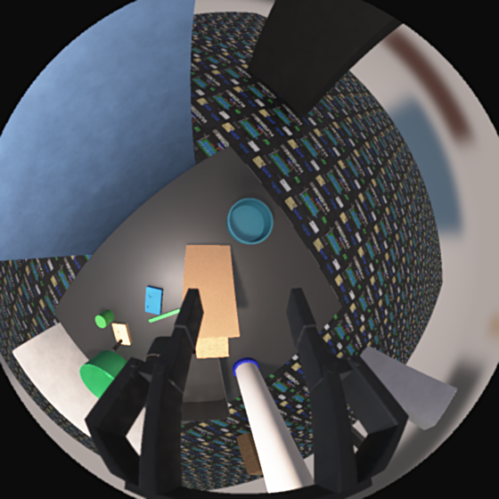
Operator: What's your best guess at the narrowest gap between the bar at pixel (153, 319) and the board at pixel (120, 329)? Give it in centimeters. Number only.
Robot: 8
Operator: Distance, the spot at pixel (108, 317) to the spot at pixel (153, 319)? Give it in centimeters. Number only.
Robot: 15
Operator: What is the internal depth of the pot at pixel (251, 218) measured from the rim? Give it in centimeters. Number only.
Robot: 5
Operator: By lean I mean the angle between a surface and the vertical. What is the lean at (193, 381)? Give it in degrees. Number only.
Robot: 90
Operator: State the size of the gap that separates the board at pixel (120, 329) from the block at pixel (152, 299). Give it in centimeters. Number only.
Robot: 9
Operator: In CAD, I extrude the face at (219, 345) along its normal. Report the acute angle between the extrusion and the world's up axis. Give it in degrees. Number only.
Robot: 0
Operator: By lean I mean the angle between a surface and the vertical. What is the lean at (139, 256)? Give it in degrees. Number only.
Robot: 90
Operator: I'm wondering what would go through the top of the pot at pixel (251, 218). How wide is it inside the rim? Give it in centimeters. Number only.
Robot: 11
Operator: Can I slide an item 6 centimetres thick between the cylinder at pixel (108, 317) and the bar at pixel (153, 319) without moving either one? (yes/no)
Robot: Yes
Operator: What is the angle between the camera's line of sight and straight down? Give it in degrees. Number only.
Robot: 14
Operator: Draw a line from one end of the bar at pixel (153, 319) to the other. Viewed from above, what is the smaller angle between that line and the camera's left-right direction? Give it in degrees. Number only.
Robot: 21
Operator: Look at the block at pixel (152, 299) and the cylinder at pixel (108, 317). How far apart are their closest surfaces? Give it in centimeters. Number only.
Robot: 13
